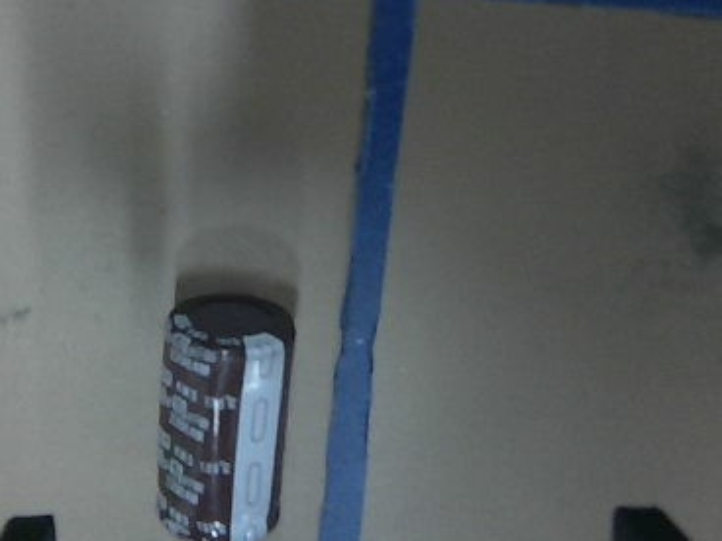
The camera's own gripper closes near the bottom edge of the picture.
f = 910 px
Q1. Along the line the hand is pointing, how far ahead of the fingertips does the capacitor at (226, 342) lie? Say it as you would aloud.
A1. thirty-eight millimetres

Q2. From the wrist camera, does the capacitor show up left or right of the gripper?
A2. left

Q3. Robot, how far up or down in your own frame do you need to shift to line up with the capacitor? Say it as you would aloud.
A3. twenty-five millimetres up

